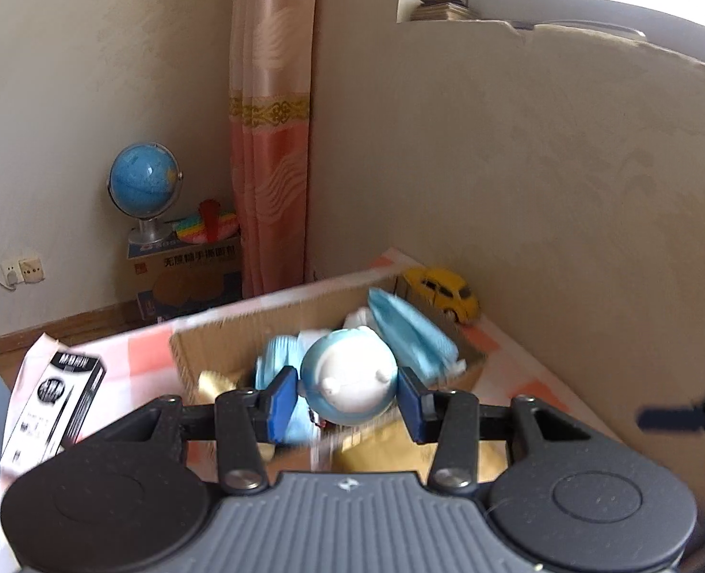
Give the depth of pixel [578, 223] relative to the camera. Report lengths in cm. 30.1
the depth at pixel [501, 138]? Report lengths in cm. 35.6
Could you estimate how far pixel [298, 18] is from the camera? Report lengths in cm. 57.8
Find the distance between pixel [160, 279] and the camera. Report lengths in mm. 888
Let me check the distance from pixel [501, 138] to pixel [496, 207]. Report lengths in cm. 8.2
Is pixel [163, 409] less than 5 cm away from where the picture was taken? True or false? false
